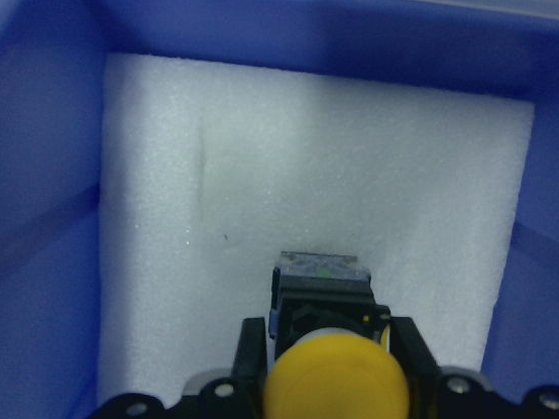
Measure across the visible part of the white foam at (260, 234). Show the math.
Physical size: about 18.8 cm
Endpoints: (101, 227), (509, 246)
Size in pixels = sqrt((509 - 101)^2 + (246 - 227)^2) = 408 px
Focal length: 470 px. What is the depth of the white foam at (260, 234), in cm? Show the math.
Depth = focal length * physical size / size in pixels = 470 * 18.8 / 408 = 21.7 cm
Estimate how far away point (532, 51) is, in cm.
17.7
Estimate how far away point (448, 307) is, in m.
0.23
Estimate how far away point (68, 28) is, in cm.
16.3
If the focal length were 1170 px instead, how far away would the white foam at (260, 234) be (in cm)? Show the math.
Depth = focal length * physical size / size in pixels = 1170 * 18.8 / 408 = 53.9 cm
